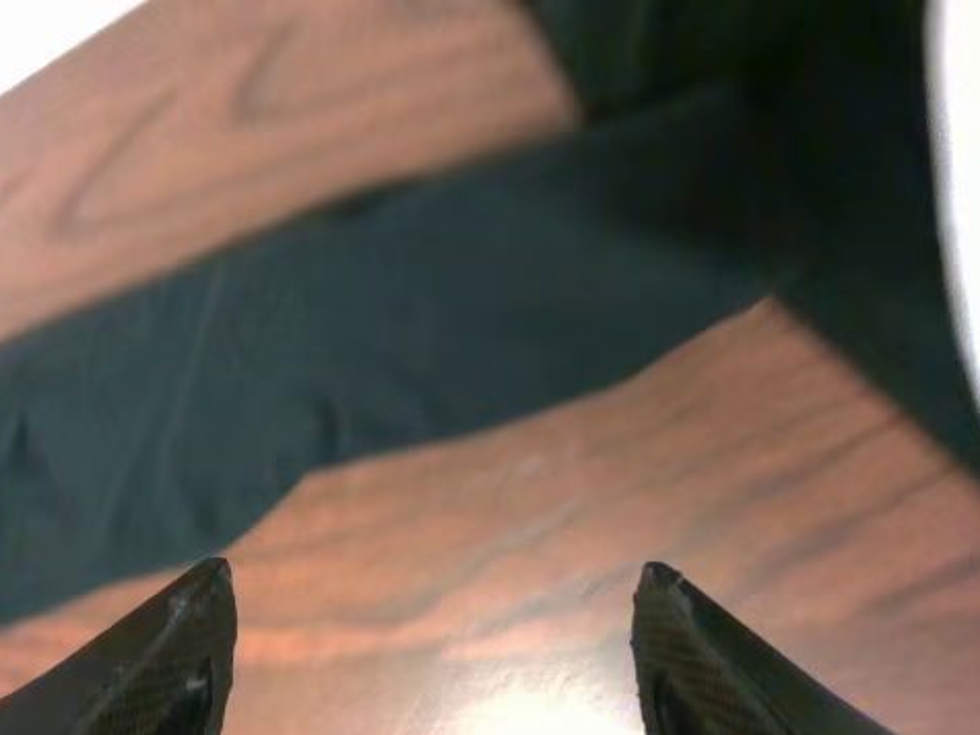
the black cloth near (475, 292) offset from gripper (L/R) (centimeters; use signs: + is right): 1.4
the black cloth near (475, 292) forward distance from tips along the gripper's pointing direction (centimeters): 17.5
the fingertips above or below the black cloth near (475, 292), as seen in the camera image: below
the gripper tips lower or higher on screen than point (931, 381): lower
